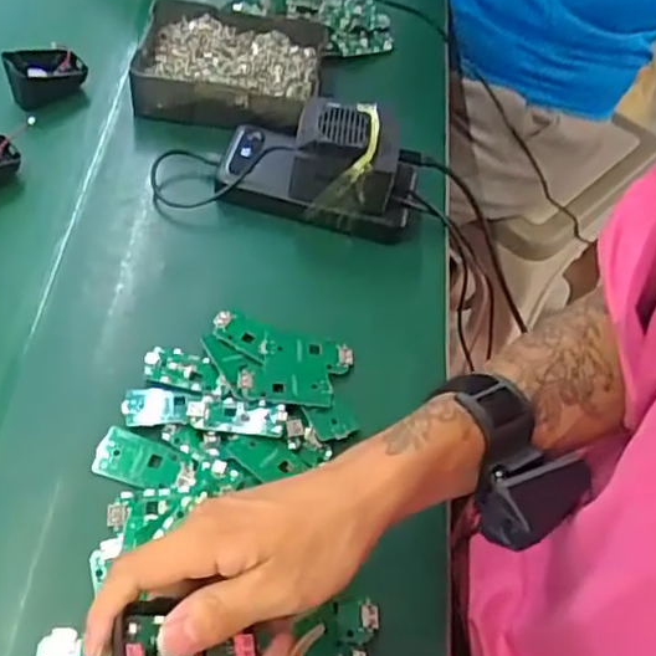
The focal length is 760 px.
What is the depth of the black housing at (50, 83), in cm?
68.1
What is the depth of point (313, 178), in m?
0.56
